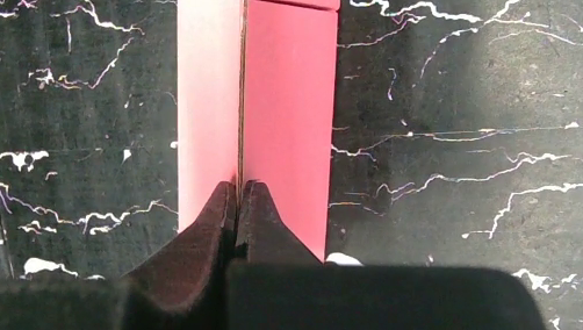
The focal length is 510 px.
**Question:** camera to pixel column 425, row 115 distance pls
[1] 207 mm
[2] 130 mm
**Answer:** 1

**Question:** Depth-wise, which is further back, pixel column 518, row 26 or pixel column 386, row 205?
[1] pixel column 518, row 26
[2] pixel column 386, row 205
**Answer:** 2

**Question:** What's the range from the camera to pixel column 26, row 43?
[1] 259 mm
[2] 64 mm
[3] 522 mm
[4] 129 mm
**Answer:** 1

**Question:** How far does the camera sit from pixel column 146, row 100?
[1] 70 mm
[2] 245 mm
[3] 459 mm
[4] 131 mm
**Answer:** 2

**Question:** Measure pixel column 518, row 26 to pixel column 146, row 100, straight line.
[1] 82 mm
[2] 168 mm
[3] 19 mm
[4] 40 mm
**Answer:** 2

**Question:** Compute the depth of pixel column 325, row 134 in camera coordinates.
[1] 390 mm
[2] 105 mm
[3] 203 mm
**Answer:** 3

